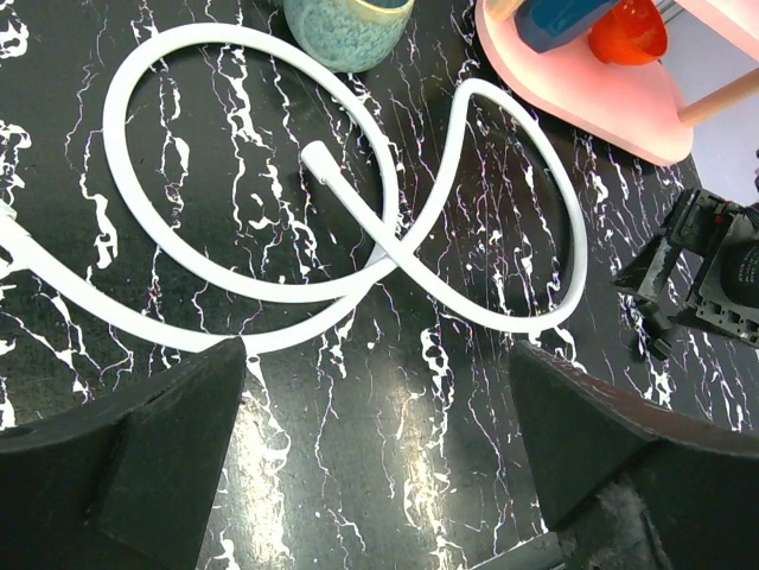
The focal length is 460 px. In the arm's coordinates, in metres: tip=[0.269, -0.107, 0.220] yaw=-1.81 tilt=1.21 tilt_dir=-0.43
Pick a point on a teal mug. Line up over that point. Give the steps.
Teal mug: at (349, 36)
Spot straight below the gripper: (241, 393)
Offset right in the image ≈ 0.045 m
Offset up in the image ≈ 0.285 m
Image right, in the arm's axes = (cos(yaw), sin(yaw)) = (cos(-1.81), sin(-1.81)) = (-0.237, -0.972)
Image up, in the arm's axes = (-sin(yaw), cos(yaw)) = (0.972, -0.237)
Move = offset right × image right + offset up × image up = 0.045 × (-0.237, -0.972) + 0.285 × (0.972, -0.237) = (0.266, -0.111) m
Goal = tip + move = (0.269, -0.107) + (0.266, -0.111) = (0.535, -0.218) m
Length of the move = √(0.266² + (-0.111)²) = 0.288 m
Lined up already (within 0.02 m)? 0.288 ≥ 0.02, so no
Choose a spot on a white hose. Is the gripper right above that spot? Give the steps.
White hose: at (351, 287)
Spot straight below the gripper: (241, 393)
Offset right in the image ≈ 0.072 m
Offset up in the image ≈ 0.084 m
Image right, in the arm's axes = (cos(yaw), sin(yaw)) = (cos(-1.81), sin(-1.81)) = (-0.237, -0.972)
Image up, in the arm's axes = (-sin(yaw), cos(yaw)) = (0.972, -0.237)
Move = offset right × image right + offset up × image up = 0.072 × (-0.237, -0.972) + 0.084 × (0.972, -0.237) = (0.065, -0.090) m
Goal = tip + move = (0.269, -0.107) + (0.065, -0.090) = (0.334, -0.197) m
Length of the move = √(0.065² + (-0.090)²) = 0.111 m
Lined up (within 0.02 m)? 0.111 ≥ 0.02, so no
